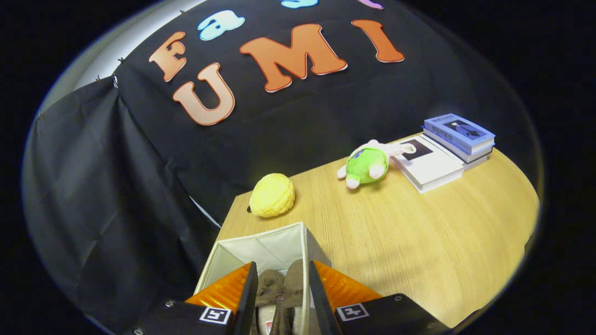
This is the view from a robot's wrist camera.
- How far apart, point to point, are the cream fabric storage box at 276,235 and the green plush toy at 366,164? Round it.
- About 32 centimetres.
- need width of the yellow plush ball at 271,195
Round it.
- My estimate is 15 centimetres.
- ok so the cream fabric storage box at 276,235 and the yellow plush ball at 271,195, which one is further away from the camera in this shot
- That's the yellow plush ball.
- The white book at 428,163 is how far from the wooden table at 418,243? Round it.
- Roughly 28 centimetres in a straight line.
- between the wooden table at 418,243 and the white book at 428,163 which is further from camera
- Probably the white book.
